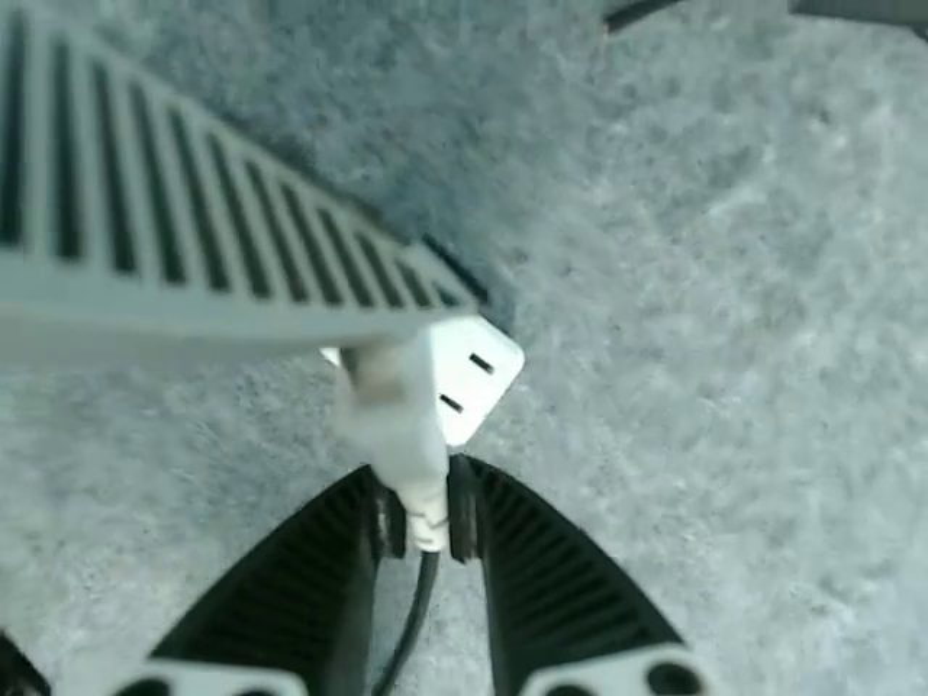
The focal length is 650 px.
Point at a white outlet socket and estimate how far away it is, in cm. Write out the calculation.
Pixel: (467, 380)
Edge pixels: (473, 317), (485, 419)
Size in the image = √((485 - 473)² + (419 - 317)²) = 103 px
Physical size ≈ 2.8 cm
Distance = focal length × physical size / size in the image = 650 × 2.8 / 103 = 17.7 cm
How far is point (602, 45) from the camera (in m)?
0.163
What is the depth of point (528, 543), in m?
0.104
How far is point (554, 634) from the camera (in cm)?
8.6
